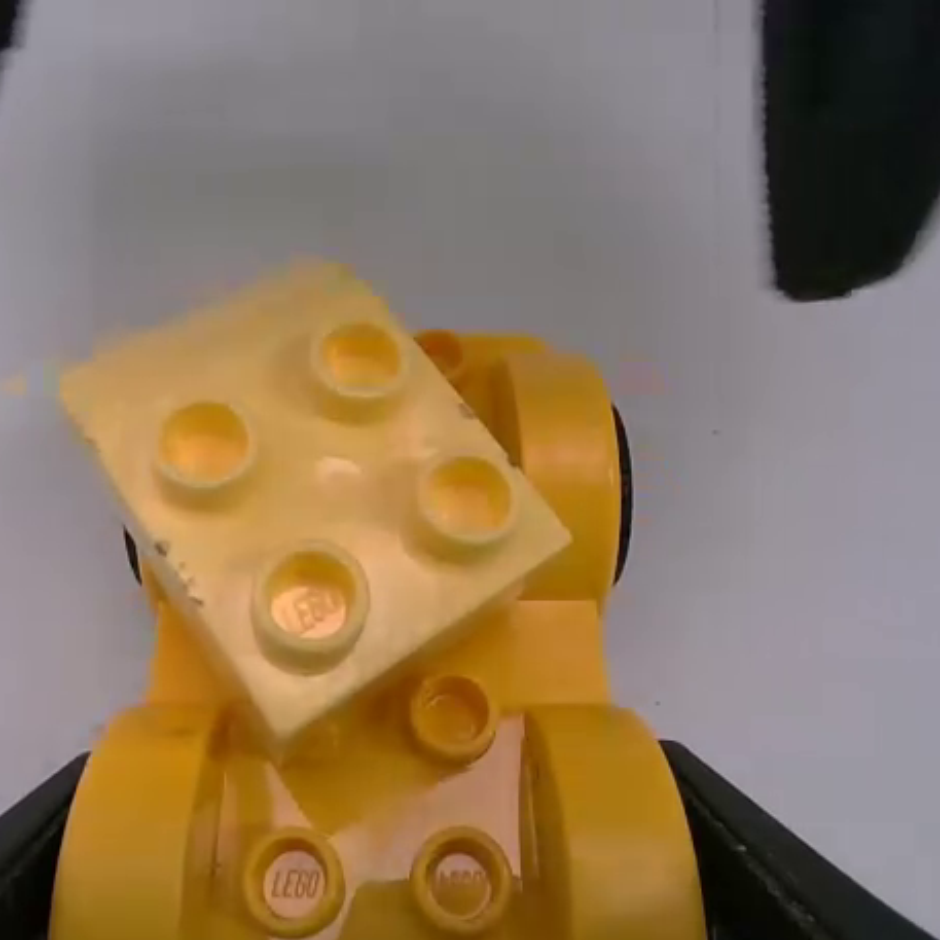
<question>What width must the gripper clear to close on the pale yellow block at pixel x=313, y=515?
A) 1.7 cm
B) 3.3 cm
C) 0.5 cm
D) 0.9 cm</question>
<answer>B</answer>
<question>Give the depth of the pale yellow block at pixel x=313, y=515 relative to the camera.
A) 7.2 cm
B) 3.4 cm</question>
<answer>A</answer>
